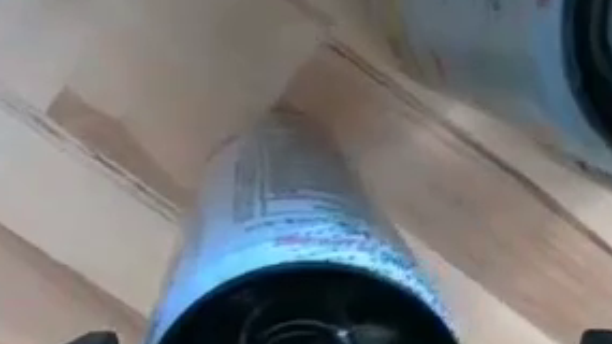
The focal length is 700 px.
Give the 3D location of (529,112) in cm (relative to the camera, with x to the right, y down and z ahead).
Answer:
(3.7, -1.0, 11.8)

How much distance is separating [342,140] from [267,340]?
0.504 ft

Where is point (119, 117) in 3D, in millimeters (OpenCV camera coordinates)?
(-67, -19, 249)

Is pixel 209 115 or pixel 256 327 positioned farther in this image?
pixel 209 115

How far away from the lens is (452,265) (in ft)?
0.894

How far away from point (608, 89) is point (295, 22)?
0.158 meters

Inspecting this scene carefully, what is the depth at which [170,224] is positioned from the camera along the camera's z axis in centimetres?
25.9

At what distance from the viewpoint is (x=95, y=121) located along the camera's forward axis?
249mm

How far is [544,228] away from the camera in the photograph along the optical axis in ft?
0.893

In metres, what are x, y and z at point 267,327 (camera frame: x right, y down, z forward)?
(-0.006, 0.025, 0.109)

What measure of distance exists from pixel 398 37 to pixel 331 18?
3.8 centimetres

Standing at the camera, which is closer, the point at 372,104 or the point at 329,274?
the point at 329,274

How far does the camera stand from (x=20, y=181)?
25.1cm

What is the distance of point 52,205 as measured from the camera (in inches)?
10.00

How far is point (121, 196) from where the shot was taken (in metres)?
0.256

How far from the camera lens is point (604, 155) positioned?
105 mm

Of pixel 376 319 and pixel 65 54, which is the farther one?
pixel 65 54

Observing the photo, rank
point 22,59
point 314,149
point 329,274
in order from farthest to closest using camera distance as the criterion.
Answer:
point 22,59
point 314,149
point 329,274

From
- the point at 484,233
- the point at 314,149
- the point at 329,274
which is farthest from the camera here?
the point at 484,233

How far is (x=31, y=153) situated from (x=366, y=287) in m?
0.180

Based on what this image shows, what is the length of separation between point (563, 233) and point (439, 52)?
13.9 centimetres

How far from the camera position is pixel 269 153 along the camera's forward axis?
0.175 m

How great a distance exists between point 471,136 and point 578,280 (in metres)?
0.076
